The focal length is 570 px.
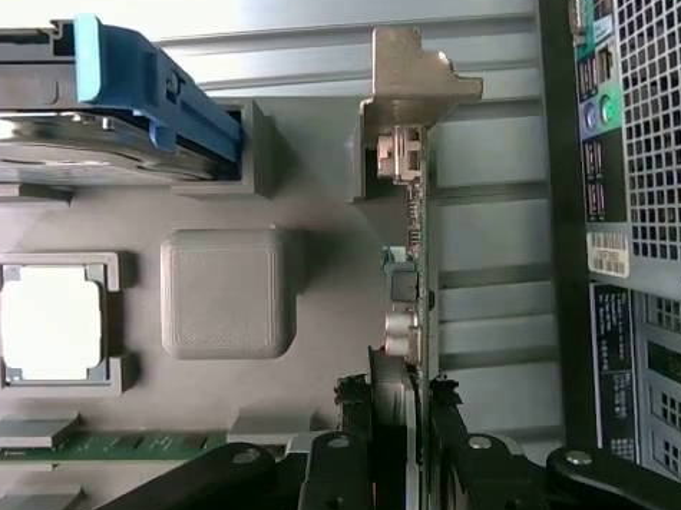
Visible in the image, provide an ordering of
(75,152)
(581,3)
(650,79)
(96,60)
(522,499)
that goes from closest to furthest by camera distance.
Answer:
(522,499), (96,60), (75,152), (650,79), (581,3)

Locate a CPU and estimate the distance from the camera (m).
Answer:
(50, 323), 0.253 m

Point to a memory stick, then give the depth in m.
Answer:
[124,444], 0.258 m

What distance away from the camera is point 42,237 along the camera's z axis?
0.878 feet

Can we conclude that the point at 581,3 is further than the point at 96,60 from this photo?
Yes

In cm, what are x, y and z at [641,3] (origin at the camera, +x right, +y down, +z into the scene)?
(10.6, -8.9, 19.0)

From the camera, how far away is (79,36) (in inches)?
4.10

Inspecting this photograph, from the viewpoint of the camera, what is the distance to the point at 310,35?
10.41 inches

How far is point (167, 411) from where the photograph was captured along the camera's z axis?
270 mm

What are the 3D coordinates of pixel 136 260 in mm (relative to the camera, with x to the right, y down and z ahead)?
(-95, 2, 268)

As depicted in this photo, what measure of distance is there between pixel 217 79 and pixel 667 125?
193 millimetres

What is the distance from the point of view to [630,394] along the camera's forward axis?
0.253 metres

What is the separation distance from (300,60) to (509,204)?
0.121 meters

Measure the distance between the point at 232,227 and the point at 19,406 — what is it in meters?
0.129

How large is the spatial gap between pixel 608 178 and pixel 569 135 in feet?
0.103

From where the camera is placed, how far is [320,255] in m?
0.266

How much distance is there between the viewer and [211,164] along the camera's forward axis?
0.204m

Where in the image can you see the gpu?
[407, 260]

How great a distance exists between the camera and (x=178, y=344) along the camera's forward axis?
0.127 m

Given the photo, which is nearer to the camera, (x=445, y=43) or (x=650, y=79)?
(x=650, y=79)
